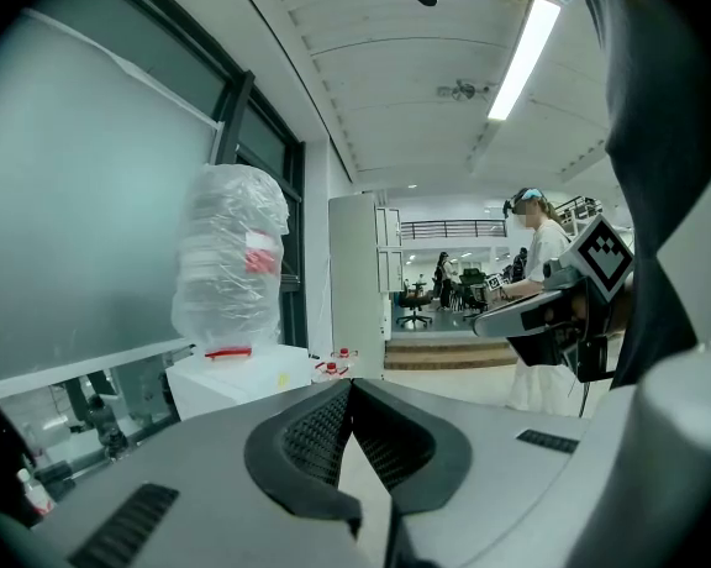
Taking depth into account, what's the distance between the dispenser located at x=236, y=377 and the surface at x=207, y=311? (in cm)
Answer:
The vector from the dispenser located at x=236, y=377 to the surface at x=207, y=311 has a length of 16cm.
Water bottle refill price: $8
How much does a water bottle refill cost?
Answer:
A water bottle refill costs $8.
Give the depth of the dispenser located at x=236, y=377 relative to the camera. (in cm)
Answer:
The depth of the dispenser located at x=236, y=377 is 34cm.
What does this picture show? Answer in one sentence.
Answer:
It shows a wide-angle view of a large indoor room from behind a gripper's black jaws, with a plastic-wrapped object on a white stand to the left and people in the background.
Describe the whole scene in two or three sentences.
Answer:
A gripper with dark, textured jaws fills the bottom of the view, looking into a bright room with a white ceiling. On the left, a large object wrapped in clear plastic sits on a white stand beside dark-framed windows. On the right, a person in white with something worn on their head stands near a device bearing a black and white square marker, and there are chairs and more people further back.
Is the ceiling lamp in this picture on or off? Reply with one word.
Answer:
On
